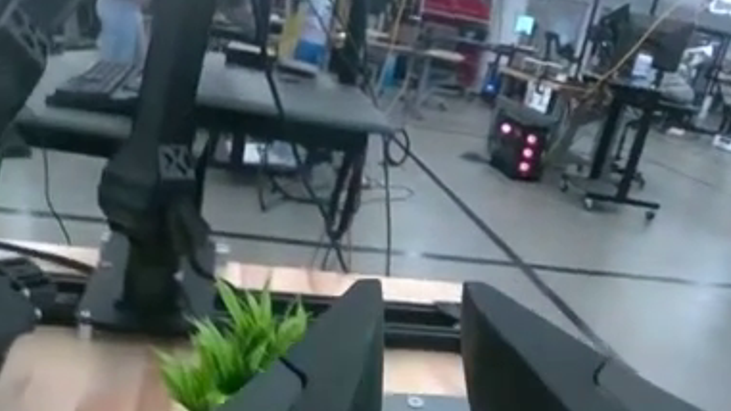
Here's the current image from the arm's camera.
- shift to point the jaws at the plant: left 8.6 cm / down 16.2 cm
